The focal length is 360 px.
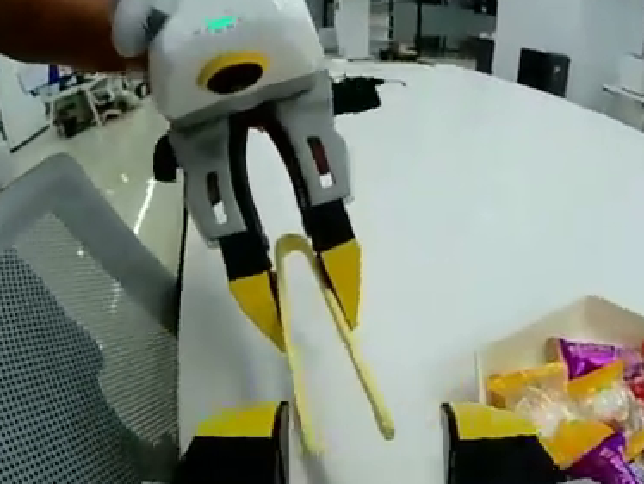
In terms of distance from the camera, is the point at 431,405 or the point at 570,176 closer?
the point at 431,405

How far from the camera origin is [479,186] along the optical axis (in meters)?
0.445

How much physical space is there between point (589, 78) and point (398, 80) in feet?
6.408

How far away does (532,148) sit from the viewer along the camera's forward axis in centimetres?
57.3

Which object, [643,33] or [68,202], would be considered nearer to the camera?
[68,202]

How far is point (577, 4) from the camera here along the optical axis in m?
1.675

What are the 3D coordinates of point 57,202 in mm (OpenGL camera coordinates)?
(-213, 31, -234)

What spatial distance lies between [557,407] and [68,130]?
600.1 cm

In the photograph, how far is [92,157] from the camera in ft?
12.415

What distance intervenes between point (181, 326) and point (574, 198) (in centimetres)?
49.1

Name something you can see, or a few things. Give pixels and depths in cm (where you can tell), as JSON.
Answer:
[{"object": "round white table", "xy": [512, 202], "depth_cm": 40.6}, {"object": "snacks", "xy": [606, 417]}]

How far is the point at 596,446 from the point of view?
12.6 centimetres

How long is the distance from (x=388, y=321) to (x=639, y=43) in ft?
11.421

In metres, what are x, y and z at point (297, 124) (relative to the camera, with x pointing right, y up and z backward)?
(-0.013, 0.058, -0.175)

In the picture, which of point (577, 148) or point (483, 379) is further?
point (577, 148)

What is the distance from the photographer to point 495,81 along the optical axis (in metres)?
1.257

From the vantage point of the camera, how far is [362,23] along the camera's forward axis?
17.006 feet

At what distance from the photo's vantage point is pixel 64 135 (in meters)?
4.367
